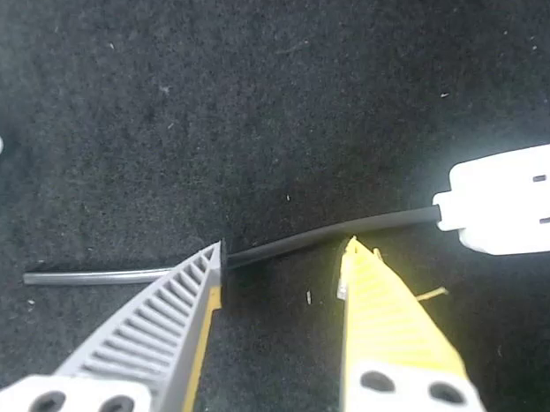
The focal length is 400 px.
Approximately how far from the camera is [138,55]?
0.134m

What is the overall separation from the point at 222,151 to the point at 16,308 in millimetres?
85

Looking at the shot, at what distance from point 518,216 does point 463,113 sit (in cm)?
4.0

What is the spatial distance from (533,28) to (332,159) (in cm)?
8.2

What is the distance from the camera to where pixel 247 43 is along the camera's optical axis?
0.442 ft

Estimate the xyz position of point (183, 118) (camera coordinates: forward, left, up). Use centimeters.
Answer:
(13.4, 3.1, 2.9)

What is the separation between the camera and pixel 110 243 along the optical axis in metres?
0.133

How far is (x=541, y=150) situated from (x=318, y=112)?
0.213ft

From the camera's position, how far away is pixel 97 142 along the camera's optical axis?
0.133 m

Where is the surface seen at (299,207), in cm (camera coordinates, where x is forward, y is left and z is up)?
(13.4, -0.8, -0.1)

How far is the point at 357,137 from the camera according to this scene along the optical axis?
0.135 m

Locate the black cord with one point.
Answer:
(345, 229)

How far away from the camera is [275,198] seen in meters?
0.134

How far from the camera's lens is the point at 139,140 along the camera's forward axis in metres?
0.133

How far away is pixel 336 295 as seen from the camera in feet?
0.440
